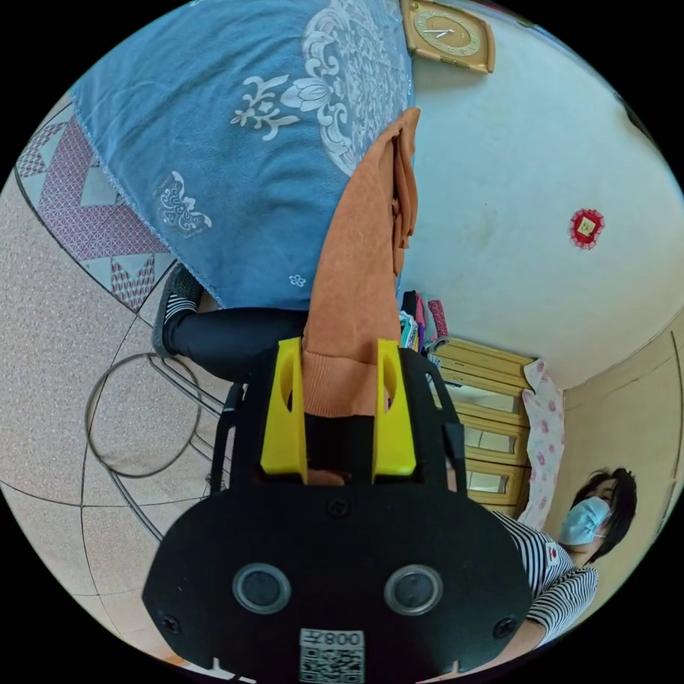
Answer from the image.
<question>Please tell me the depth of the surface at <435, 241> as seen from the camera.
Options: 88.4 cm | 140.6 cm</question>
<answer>140.6 cm</answer>
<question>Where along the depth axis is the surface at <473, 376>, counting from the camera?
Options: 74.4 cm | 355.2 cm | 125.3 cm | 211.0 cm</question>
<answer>211.0 cm</answer>
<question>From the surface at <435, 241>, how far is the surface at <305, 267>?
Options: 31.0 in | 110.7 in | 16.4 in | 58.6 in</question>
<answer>58.6 in</answer>
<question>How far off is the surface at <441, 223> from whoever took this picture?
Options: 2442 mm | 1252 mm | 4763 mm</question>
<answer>1252 mm</answer>
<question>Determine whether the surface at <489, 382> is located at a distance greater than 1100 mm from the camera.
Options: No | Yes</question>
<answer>Yes</answer>
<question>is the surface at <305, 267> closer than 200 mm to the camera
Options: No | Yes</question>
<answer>No</answer>
